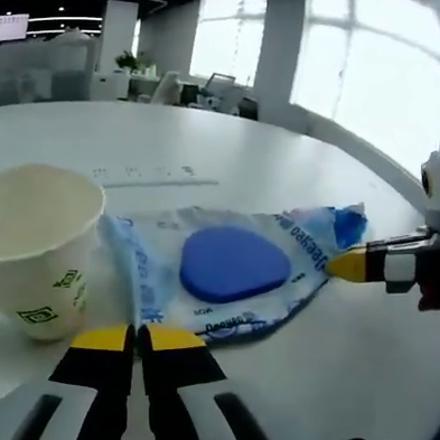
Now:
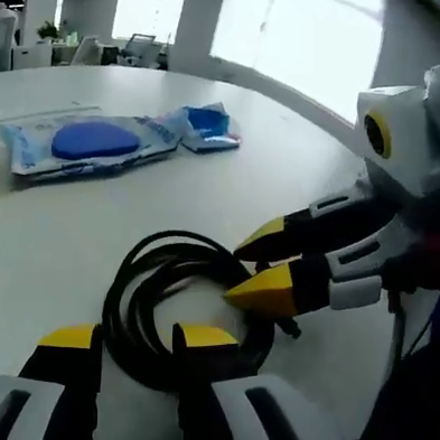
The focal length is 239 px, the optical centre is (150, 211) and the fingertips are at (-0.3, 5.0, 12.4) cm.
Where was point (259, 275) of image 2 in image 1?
out of view
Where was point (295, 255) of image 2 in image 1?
out of view
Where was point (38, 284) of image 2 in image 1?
out of view
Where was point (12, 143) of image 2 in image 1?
[127, 266]
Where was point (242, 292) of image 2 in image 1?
out of view
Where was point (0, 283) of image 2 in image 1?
out of view
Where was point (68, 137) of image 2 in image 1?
[206, 257]
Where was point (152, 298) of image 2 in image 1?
out of view
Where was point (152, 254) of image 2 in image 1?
out of view
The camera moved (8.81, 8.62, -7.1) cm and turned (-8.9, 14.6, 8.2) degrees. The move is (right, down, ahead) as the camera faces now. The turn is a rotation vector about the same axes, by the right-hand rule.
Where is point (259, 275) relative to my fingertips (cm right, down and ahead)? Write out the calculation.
Match in image 1: out of view, so can't triangulate
Depth ≈ 13.1 cm
Right of the camera ≈ 6.6 cm
Down from the camera ≈ 3.9 cm
Offset = (right, down, depth) - fingertips = (6.6, 3.9, 13.1) - (-0.3, 5.0, 12.4) = (6.9, -1.1, 0.7) cm
Between the fingers? no
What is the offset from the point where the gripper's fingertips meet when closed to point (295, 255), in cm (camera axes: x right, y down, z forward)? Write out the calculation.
Match in image 1: out of view, so can't triangulate
Depth ≈ 15.5 cm
Right of the camera ≈ 11.0 cm
Down from the camera ≈ 3.3 cm
Offset = (right, down, depth) - fingertips = (11.0, 3.3, 15.5) - (-0.3, 5.0, 12.4) = (11.3, -1.7, 3.1) cm
Between the fingers? no
